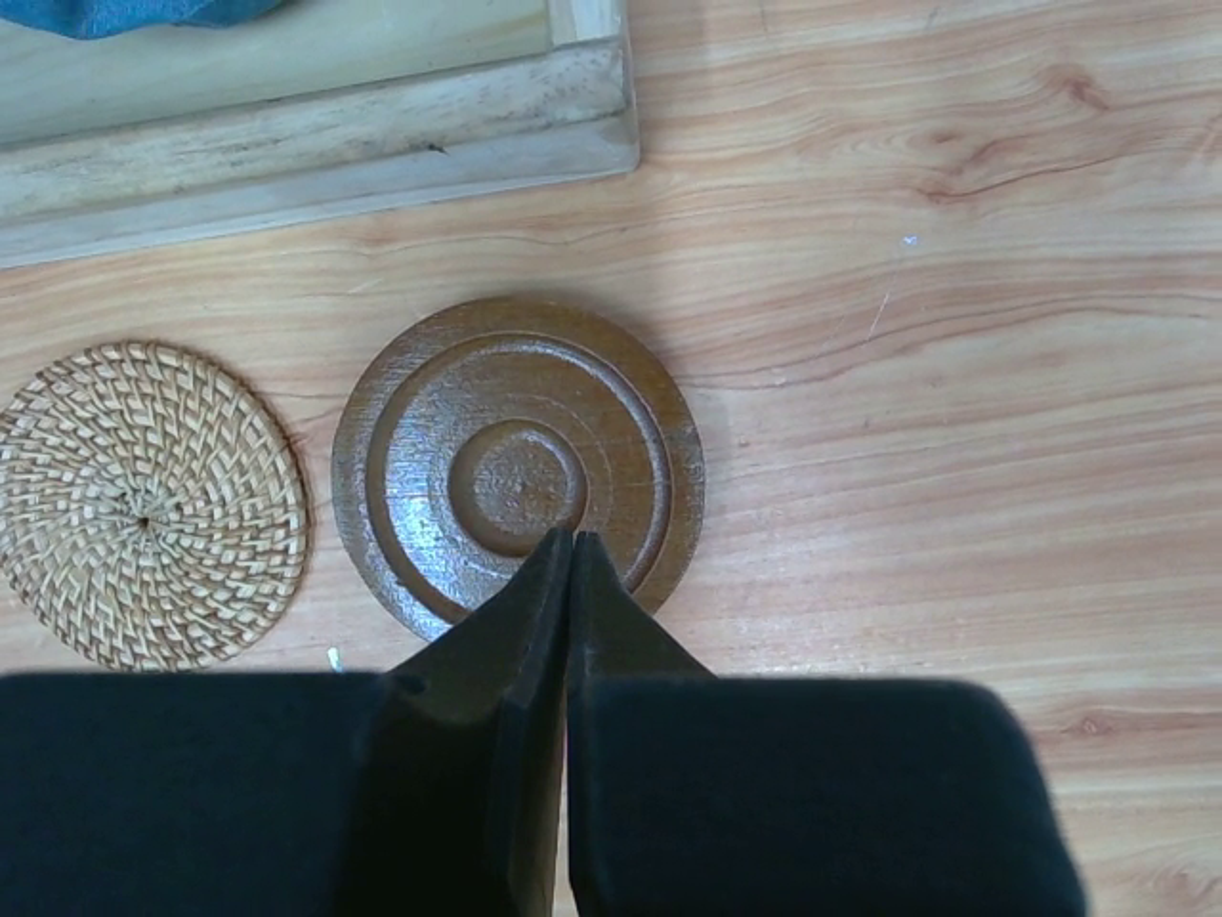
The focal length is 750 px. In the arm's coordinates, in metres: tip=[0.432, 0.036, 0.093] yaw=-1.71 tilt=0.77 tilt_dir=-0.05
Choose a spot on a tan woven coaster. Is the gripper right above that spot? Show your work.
Tan woven coaster: pixel (155, 530)
Where the gripper would land: (601, 498)
Gap right in the picture ≈ -0.141 m
Gap up in the picture ≈ -0.014 m
Picture right, in the arm's axes = (cos(yaw), sin(yaw)) = (cos(-1.71), sin(-1.71)) = (-0.139, -0.990)
Picture up, in the arm's axes = (-sin(yaw), cos(yaw)) = (0.990, -0.139)
Move = gap right × picture right + gap up × picture up = -0.141 × (-0.139, -0.990) + (-0.014) × (0.990, -0.139) = (0.006, 0.142) m
New position = tip + move = (0.432, 0.036) + (0.006, 0.142) = (0.438, 0.178) m
Length of the move = √(0.006² + 0.142²) = 0.142 m
Lined up (within 0.02 m)? 0.142 ≥ 0.02, so no
